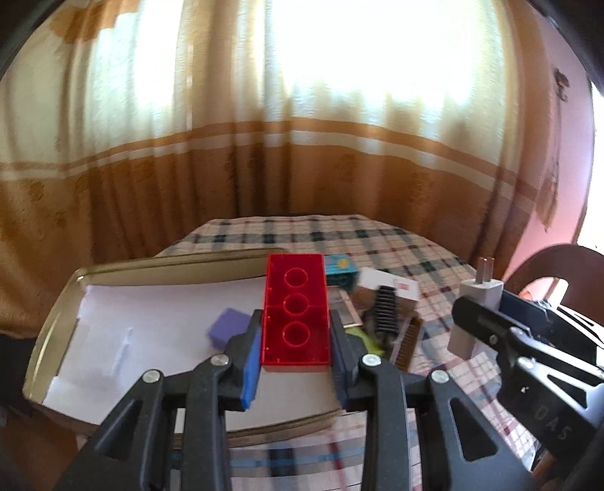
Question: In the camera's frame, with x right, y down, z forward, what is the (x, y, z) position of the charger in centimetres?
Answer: (10.7, 1.8, 9.9)

